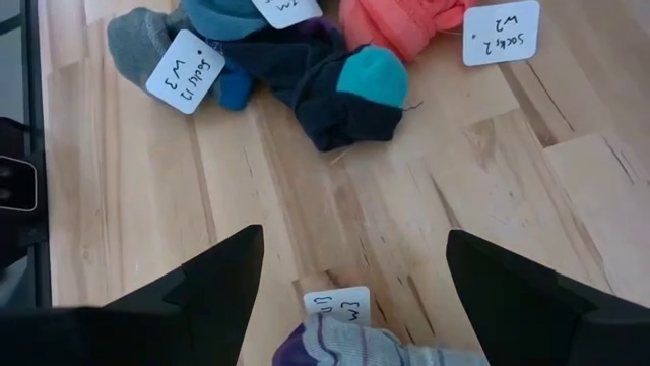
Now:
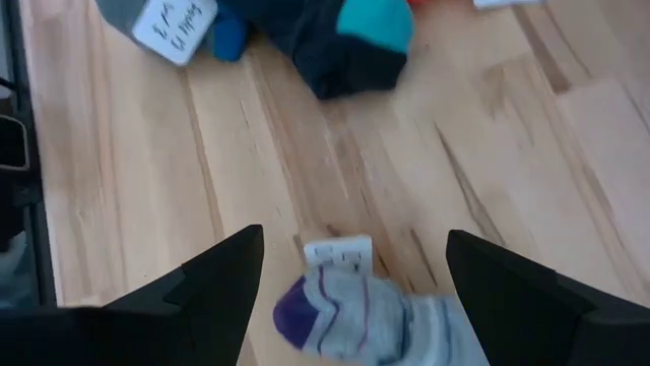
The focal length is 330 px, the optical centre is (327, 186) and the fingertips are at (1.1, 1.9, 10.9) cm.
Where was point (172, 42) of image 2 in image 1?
[181, 94]
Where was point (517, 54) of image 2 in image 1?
[506, 109]
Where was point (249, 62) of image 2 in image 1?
[253, 111]
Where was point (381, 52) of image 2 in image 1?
[378, 108]
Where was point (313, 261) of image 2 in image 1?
[312, 309]
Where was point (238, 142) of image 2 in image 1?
[240, 187]
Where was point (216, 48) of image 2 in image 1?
[222, 98]
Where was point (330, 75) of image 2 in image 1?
[331, 129]
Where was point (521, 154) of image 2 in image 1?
[512, 202]
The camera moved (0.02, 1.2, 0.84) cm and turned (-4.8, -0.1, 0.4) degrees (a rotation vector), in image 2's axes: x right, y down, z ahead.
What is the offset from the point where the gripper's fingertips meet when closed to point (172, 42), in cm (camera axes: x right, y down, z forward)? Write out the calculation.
Match in image 1: (181, 94)
Lens distortion: small
Corrected for the turn = (181, 94) rotated by (4.8, 0.1, -0.4) degrees = (177, 65)
Shift in y = 65 − 42 = 23 px
Pixels from centre = 65 − 186 = -121 px
Depth = (focal length × move down − pixels from centre × move ahead) ÷ shift = (330 × 1.2 − (-121) × 0.84) ÷ 23 = (396 − (-101.64)) ÷ 23 = 497.64 ÷ 23 = 21.6 cm
Right of the camera = (x − centre x) × depth ÷ focal length = (172 − 327) × 21.6 ÷ 330 = -10.1 cm
Down from the camera = (y − centre y) × depth ÷ focal length = (42 − 186) × 21.6 ÷ 330 = -9.4 cm
Offset = (right, down, depth) − fingertips = (-10.1, -9.4, 21.6) − (1.1, 1.9, 10.9) = (-11.2, -11.3, 10.7) cm
If I closed now, would that point be between the fingertips? no
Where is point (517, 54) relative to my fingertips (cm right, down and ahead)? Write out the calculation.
Match in image 1: (506, 109)
Lens distortion: small
Corrected for the turn = (506, 109) rotated by (4.8, 0.1, -0.4) degrees = (510, 78)
Shift in y = 78 − 54 = 24 px
Pixels from centre = 78 − 186 = -108 px
Depth = (focal length × move down − pixels from centre × move ahead) ÷ shift = (330 × 1.2 − (-108) × 0.84) ÷ 24 = (396 − (-90.72)) ÷ 24 = 486.72 ÷ 24 = 20.3 cm
Right of the camera = (x − centre x) × depth ÷ focal length = (517 − 327) × 20.3 ÷ 330 = 11.7 cm
Down from the camera = (y − centre y) × depth ÷ focal length = (54 − 186) × 20.3 ÷ 330 = -8.1 cm
Offset = (right, down, depth) − fingertips = (11.7, -8.1, 20.3) − (1.1, 1.9, 10.9) = (10.6, -10.0, 9.4) cm
If I closed now, would that point be between the fingertips? no
